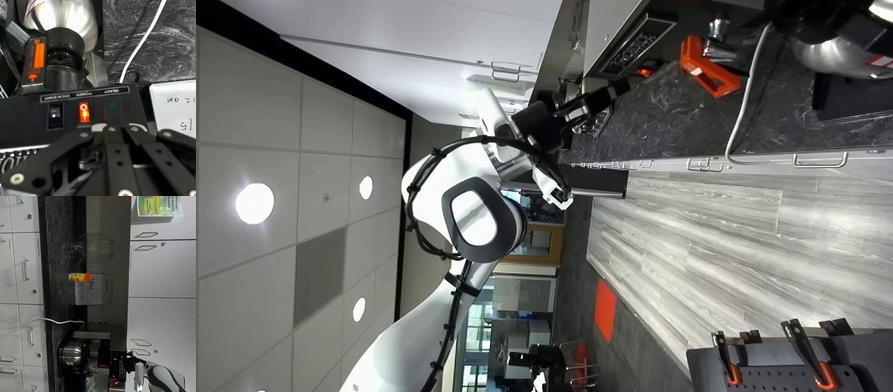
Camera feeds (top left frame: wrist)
So how far is the spot at (83, 115) from the spot at (25, 126)? I need it in m.
0.06

distance the spot at (14, 120) and the spot at (21, 49)
I need it in m.
0.44

Camera distance of the power switch at (85, 112)? I need it in m.
0.19

Measure the straight-line distance from the spot at (110, 104) to the power switch at (85, 112). I need it in m.
0.03

